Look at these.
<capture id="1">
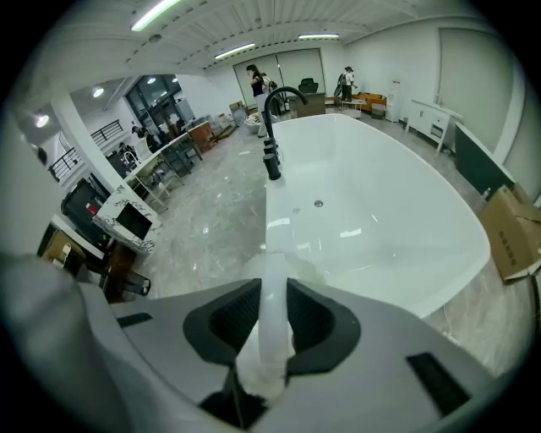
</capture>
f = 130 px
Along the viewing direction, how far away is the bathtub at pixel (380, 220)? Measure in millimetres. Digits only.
649
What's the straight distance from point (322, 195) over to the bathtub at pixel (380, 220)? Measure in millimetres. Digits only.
442
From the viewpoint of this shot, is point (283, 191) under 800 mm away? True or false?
true
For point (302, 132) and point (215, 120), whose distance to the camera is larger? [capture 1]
point (215, 120)
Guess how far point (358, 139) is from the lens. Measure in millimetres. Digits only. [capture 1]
760
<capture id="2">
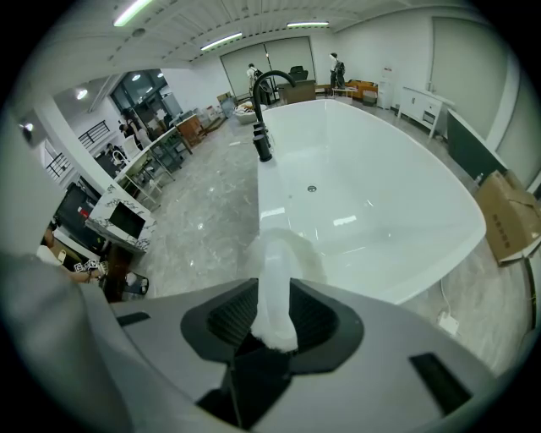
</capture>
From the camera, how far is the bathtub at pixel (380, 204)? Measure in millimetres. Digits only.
622
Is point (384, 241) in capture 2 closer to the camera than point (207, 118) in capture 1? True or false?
true
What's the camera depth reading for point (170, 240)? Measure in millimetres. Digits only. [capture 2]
1155
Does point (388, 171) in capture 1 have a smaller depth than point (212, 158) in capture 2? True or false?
true
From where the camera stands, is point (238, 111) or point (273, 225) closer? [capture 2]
point (273, 225)
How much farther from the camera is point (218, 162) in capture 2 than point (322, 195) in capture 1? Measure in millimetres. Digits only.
914
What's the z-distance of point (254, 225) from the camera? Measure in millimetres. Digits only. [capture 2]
989
